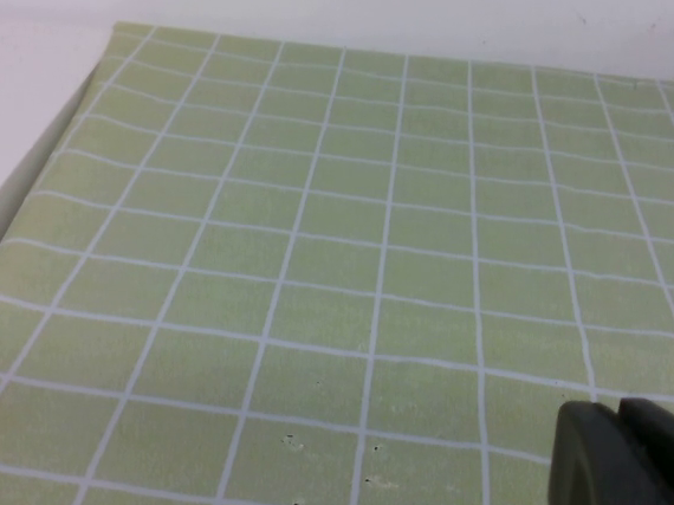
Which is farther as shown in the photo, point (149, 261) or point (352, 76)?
point (352, 76)

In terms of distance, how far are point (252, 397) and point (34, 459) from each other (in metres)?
0.097

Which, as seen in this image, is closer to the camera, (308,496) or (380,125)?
(308,496)

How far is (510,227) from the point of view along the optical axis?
1.509 ft

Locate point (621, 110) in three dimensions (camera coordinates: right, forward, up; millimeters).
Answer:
(233, 595, 116)

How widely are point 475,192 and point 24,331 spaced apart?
11.58 inches

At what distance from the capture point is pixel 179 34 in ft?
2.094

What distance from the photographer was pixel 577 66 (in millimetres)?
650

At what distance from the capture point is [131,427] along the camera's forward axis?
32.0 cm

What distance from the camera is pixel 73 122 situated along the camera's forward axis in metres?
0.516

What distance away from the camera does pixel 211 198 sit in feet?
1.501

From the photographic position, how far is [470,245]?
1.453ft

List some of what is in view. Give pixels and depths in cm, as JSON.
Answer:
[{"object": "bare green gridded worktop", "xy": [348, 276], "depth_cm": 41.2}]

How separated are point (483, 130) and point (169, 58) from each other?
10.44 inches

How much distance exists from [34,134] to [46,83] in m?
0.076

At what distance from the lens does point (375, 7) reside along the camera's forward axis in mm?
631

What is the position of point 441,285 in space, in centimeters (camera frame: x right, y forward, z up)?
(6.0, 41.2, -1.9)

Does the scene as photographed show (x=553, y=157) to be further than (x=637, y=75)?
No
